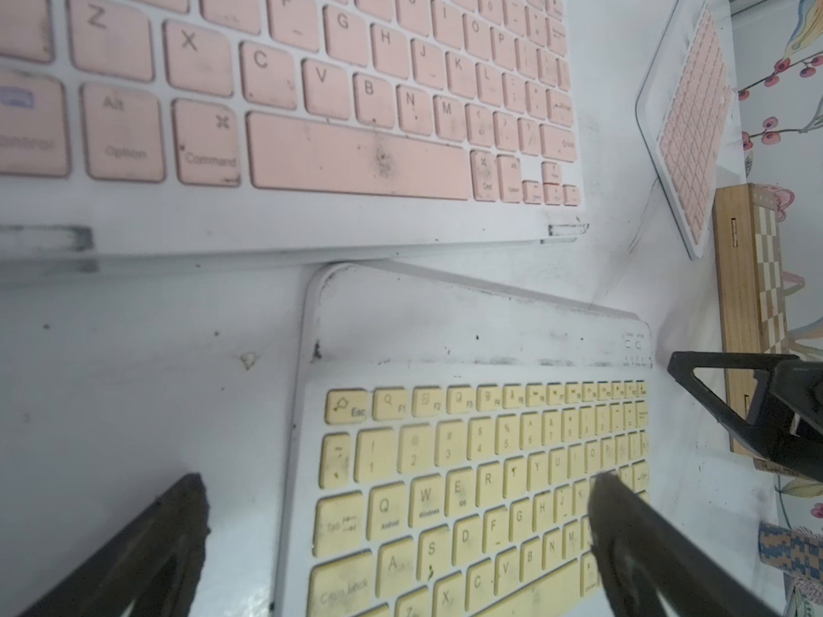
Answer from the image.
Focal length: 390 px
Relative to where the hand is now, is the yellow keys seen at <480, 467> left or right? right
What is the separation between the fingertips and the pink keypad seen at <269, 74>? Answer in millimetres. 103 millimetres
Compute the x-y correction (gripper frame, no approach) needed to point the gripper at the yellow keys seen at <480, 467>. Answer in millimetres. right 31 millimetres / down 43 millimetres
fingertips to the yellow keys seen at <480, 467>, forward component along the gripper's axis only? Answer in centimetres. 4.2 centimetres
